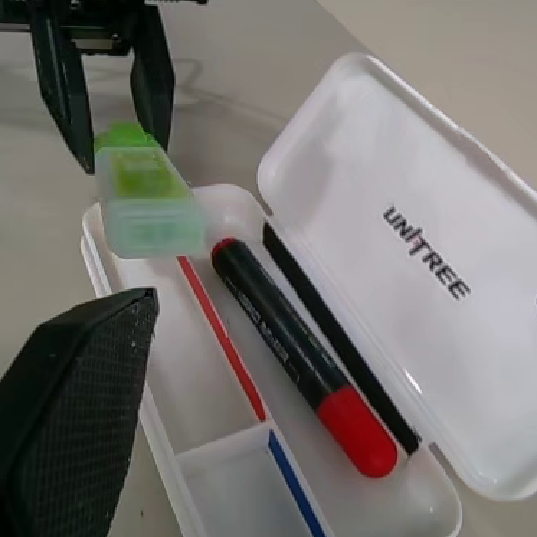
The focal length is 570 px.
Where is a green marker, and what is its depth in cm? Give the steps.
Location: (151, 218)
Edge pixels: (99, 197), (186, 184)
Apparent size = √((186 − 99)² + (197 − 184)²) = 88 px
Physical size ≈ 3.1 cm
Distance from the camera = focal length × physical size / apparent size = 570 × 3.1 / 88 = 20.1 cm
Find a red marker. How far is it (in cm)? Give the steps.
Location: (316, 373)
Edge pixels: (287, 370), (321, 344)
Apparent size = √((321 − 287)² + (370 − 344)²) = 43 px
Physical size ≈ 1.8 cm
Distance from the camera = focal length × physical size / apparent size = 570 × 1.8 / 43 = 23.9 cm
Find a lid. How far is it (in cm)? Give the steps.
Location: (426, 246)
Edge pixels: (368, 361), (524, 184)
Apparent size = √((524 − 368)² + (361 − 184)²) = 236 px
Physical size ≈ 9.4 cm
Distance from the camera = focal length × physical size / apparent size = 570 × 9.4 / 236 = 22.7 cm
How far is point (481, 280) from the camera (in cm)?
21.4
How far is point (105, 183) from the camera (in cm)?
20.4
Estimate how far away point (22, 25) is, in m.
0.25
